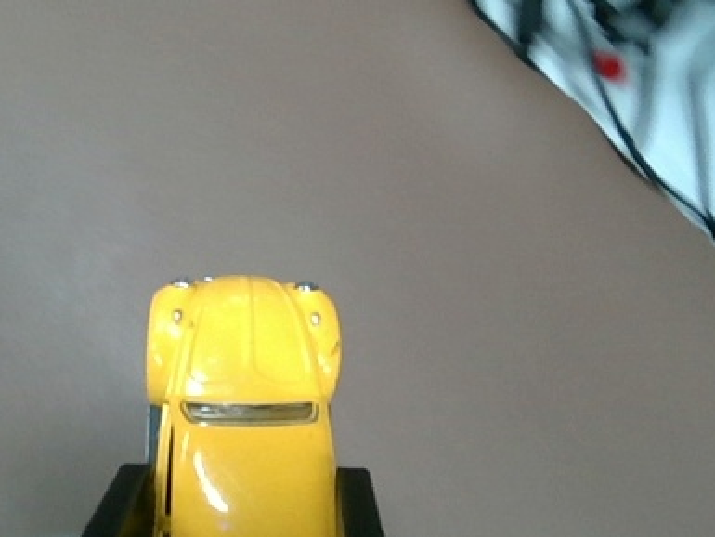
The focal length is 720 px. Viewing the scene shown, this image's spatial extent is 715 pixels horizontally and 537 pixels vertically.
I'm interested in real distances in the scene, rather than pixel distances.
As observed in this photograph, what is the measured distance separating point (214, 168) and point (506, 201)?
16.2cm

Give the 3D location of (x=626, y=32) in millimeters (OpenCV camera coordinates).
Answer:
(136, -120, 378)

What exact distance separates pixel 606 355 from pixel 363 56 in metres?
0.212

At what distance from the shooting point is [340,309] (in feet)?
1.226

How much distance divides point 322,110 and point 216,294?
0.254 m

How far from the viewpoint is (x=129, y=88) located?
0.373 m

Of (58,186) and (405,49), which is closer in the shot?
(58,186)

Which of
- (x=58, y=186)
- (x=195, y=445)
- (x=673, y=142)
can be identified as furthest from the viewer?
(x=673, y=142)

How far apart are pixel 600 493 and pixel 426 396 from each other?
10.4 cm

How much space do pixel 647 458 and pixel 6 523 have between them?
0.323m

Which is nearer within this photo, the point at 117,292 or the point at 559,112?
the point at 117,292

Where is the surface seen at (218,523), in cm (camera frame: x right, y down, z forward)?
(-2.7, 4.9, 13.7)

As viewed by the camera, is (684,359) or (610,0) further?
(684,359)

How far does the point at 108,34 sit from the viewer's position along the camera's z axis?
1.238 ft

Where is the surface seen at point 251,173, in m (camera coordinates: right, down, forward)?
(-0.057, -0.050, 0.378)

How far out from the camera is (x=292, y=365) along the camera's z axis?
151mm

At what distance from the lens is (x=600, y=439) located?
391 mm

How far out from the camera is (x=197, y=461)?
0.140m

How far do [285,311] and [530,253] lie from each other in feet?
0.887

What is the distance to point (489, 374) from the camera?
384mm

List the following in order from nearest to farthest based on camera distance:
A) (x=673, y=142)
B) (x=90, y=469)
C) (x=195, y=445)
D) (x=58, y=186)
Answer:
(x=195, y=445), (x=90, y=469), (x=58, y=186), (x=673, y=142)

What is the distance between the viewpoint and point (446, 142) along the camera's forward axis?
40.8 cm

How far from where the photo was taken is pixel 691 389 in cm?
40.9
